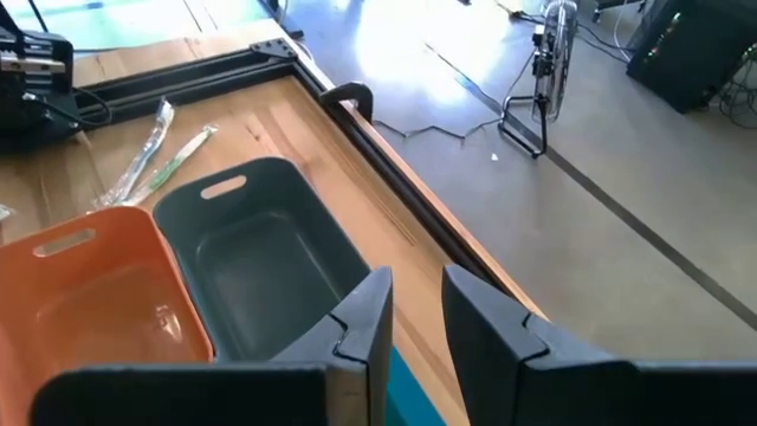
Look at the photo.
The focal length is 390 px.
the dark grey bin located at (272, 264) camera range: 42.2 cm
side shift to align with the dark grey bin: left by 13.6 cm
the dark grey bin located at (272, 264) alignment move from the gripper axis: left by 13.6 cm, then down by 14.5 cm
